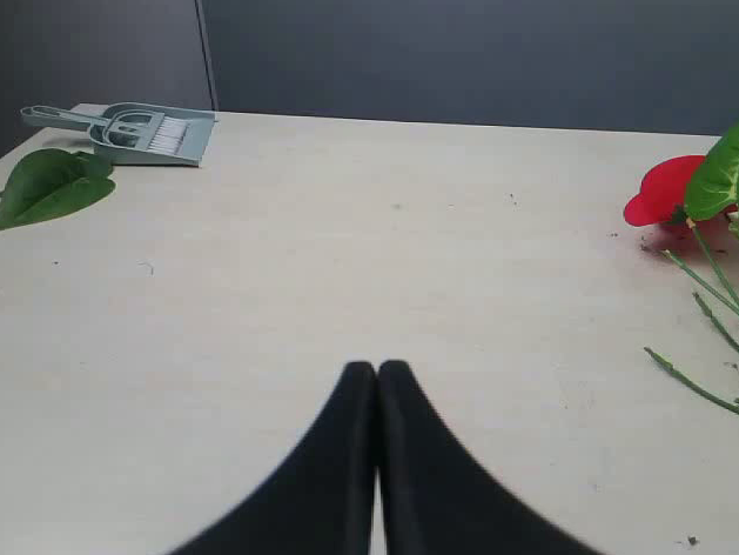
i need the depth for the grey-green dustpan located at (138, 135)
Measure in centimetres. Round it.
~58 centimetres
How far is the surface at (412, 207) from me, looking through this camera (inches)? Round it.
~20 inches
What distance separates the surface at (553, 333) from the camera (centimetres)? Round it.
~38 centimetres
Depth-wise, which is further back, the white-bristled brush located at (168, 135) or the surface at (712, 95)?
The surface at (712, 95)
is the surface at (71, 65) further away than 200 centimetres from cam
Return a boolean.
False
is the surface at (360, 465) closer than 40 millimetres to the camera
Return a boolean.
False
